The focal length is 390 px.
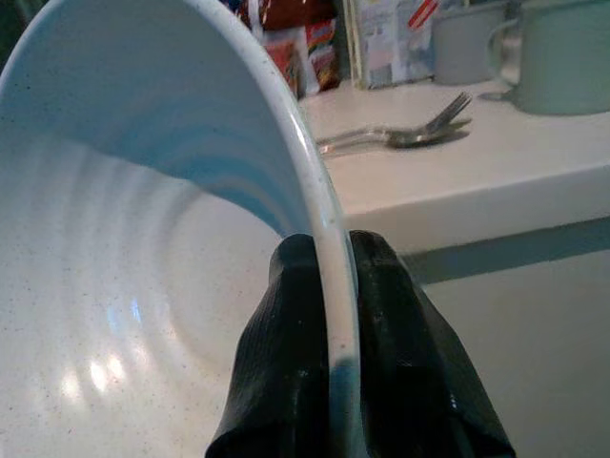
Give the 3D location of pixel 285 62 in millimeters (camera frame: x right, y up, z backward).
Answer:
(-27, 224, -539)

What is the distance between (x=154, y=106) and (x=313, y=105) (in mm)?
459

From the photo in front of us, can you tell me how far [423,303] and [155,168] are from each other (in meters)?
0.12

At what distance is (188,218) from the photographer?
14.4 cm

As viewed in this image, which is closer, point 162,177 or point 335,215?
point 335,215

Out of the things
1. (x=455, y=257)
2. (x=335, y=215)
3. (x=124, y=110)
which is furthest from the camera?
(x=455, y=257)

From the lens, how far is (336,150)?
1.163 feet

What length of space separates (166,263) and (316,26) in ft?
1.78

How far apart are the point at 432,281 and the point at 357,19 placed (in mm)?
415

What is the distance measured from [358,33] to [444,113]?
11.01 inches

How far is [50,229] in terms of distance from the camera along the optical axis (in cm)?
14.9

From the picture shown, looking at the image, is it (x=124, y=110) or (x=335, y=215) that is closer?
(x=335, y=215)

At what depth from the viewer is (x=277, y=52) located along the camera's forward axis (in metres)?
0.53

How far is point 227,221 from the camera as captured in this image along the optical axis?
13.5 cm

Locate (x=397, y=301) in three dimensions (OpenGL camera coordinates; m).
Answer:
(0.015, -0.013, -0.063)

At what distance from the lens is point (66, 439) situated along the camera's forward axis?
5.41 inches

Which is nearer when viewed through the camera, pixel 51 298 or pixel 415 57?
pixel 51 298

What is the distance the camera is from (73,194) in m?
0.15

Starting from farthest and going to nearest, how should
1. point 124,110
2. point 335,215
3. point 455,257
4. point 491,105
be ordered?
point 491,105 > point 455,257 > point 124,110 > point 335,215

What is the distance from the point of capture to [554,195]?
0.24 metres

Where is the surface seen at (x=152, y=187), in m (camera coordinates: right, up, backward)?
(-0.058, 0.014, -0.148)

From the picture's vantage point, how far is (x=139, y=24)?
0.335 feet

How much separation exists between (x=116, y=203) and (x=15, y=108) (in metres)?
0.04
